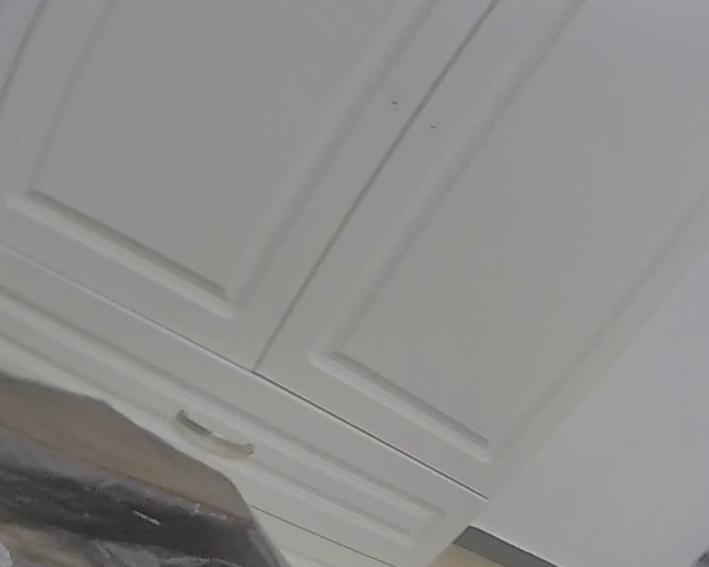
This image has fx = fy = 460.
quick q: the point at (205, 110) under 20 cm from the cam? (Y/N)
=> N
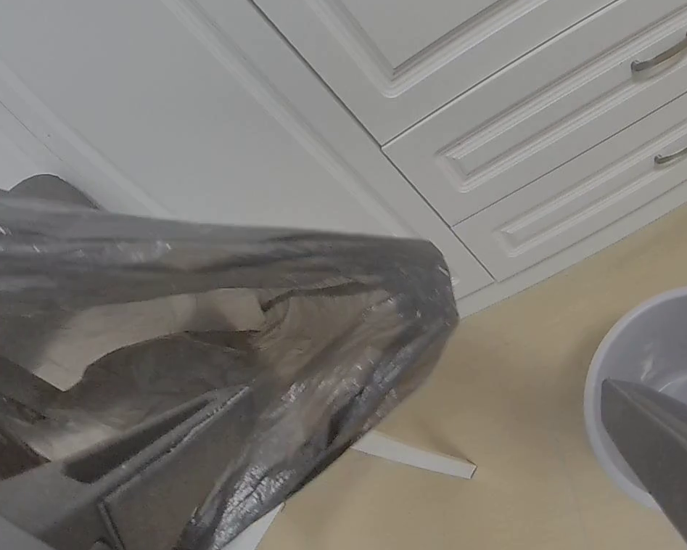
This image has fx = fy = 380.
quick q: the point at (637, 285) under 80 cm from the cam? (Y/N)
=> Y
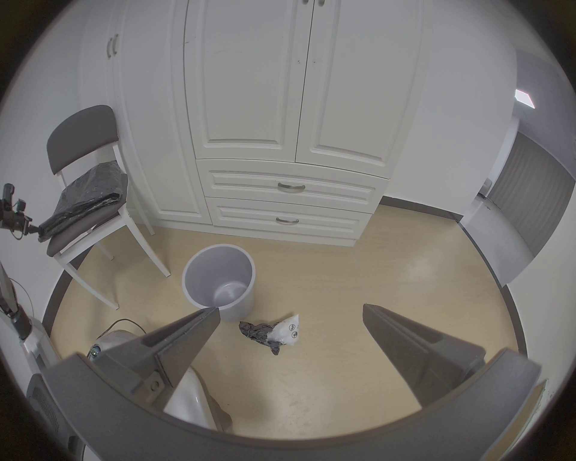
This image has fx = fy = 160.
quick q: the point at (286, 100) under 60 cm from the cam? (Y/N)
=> Y
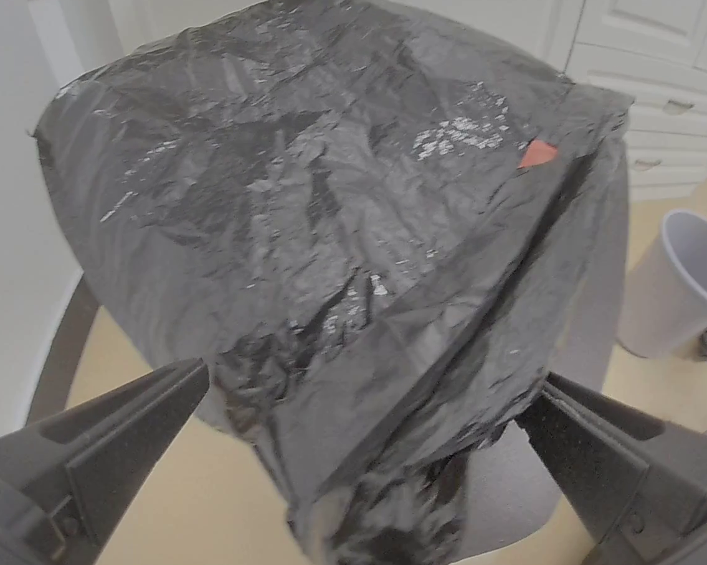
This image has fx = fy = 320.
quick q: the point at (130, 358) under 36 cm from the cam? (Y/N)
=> N
